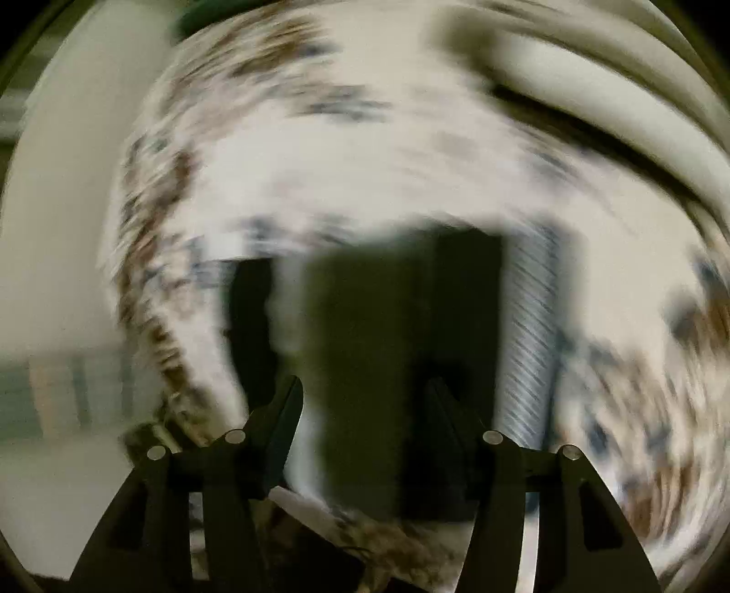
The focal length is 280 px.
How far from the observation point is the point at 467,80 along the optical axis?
13.6cm

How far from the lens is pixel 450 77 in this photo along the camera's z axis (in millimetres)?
142
